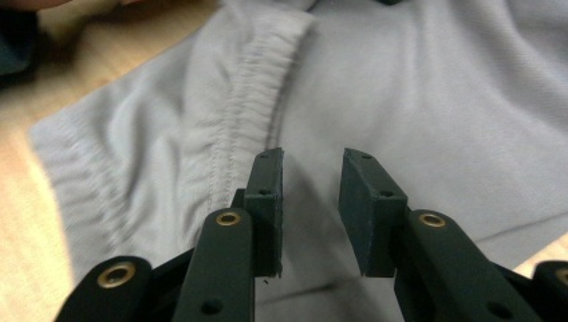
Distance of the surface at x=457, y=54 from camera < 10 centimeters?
no
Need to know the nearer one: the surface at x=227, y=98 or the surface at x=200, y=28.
Pretty sure it's the surface at x=227, y=98.
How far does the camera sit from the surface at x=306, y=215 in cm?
Estimated at 9.8 centimeters.
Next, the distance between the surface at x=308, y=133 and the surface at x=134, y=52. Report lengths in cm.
Best guess: 10.4 centimeters.
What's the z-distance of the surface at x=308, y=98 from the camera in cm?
Somewhere near 12.2 centimeters.
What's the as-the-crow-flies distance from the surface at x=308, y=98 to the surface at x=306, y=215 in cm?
approx 5.1 centimeters
